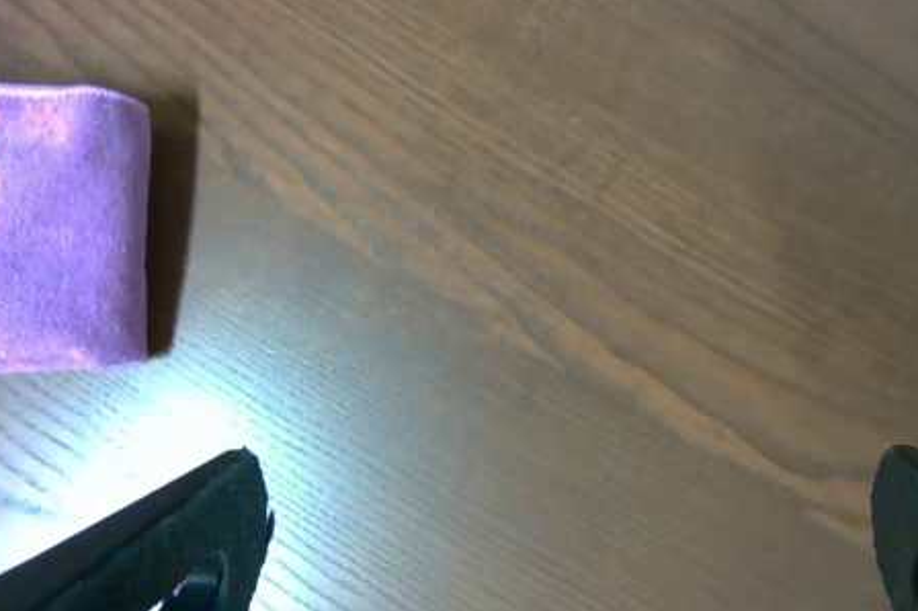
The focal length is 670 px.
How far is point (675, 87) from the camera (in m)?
0.353
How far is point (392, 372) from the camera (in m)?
0.330
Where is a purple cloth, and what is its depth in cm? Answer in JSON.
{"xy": [25, 197], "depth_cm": 28.8}
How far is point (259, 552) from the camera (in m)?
0.094
